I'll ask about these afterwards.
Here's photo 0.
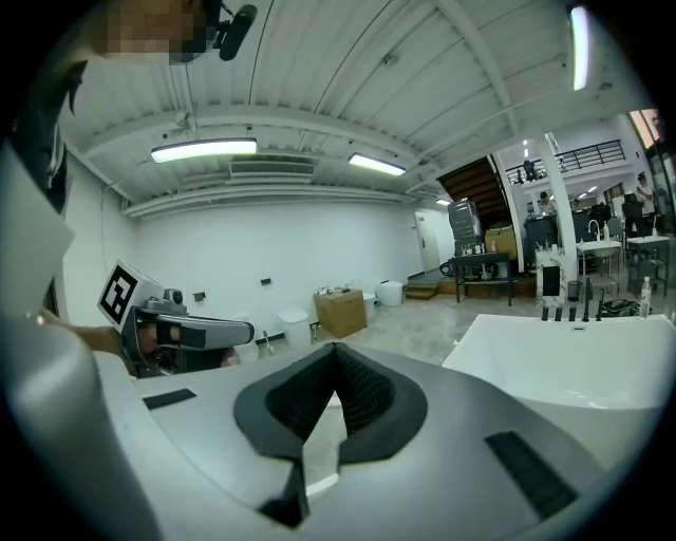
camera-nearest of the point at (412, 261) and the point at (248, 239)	The point at (248, 239).
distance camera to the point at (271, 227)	8.9 ft.
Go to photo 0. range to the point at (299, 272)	9.5 ft.
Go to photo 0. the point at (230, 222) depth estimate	7.8 ft.
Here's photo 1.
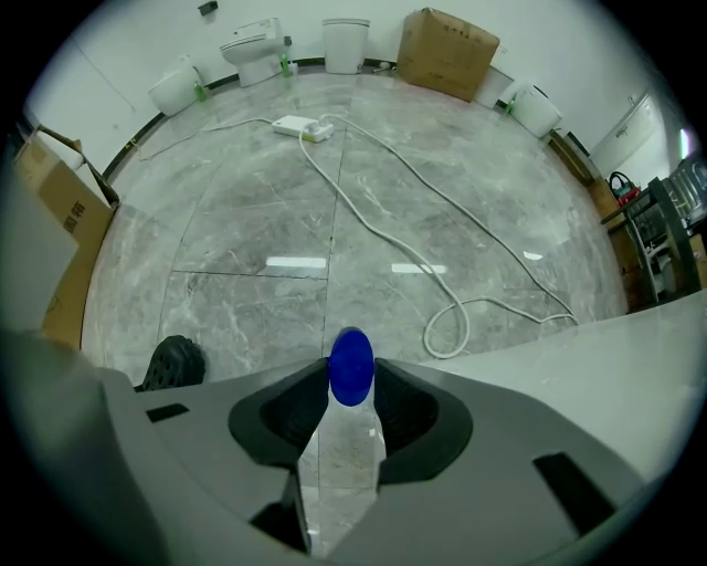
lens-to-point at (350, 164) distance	1.3 ft.
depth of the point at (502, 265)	1.1 ft.
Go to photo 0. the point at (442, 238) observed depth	18.1 ft.
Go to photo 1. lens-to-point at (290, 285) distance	1.0 ft.
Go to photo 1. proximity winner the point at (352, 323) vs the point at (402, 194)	The point at (352, 323).
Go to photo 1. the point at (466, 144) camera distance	1.7 ft.
